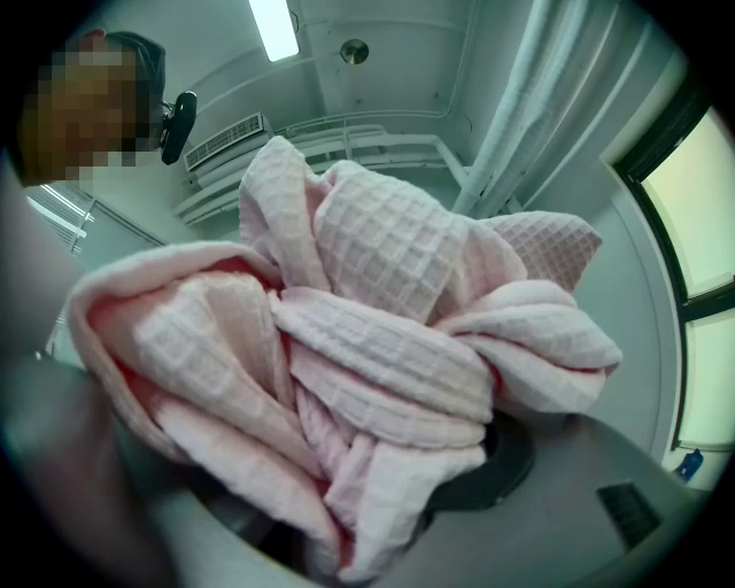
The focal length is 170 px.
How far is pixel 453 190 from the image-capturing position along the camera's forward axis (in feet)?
5.19

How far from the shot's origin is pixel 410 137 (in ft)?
3.79

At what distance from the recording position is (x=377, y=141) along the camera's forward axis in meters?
1.17

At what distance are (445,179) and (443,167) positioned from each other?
27.1 cm

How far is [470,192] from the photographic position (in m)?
0.92

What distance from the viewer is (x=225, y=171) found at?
3.540 feet

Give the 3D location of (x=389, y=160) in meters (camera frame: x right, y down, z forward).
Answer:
(0.187, -1.185, 1.319)

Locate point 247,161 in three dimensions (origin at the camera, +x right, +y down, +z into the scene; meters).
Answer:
(-1.020, -1.110, 1.071)

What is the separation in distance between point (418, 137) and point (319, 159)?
34.78 inches

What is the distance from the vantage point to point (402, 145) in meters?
1.28

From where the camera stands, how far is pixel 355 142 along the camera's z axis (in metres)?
1.16

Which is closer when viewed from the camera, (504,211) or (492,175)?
(492,175)

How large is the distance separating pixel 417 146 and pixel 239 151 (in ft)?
5.14

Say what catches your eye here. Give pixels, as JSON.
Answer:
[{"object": "pink clothes", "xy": [392, 299]}]

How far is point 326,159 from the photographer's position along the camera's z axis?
4.249 ft

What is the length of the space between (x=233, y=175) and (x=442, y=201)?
1.99m
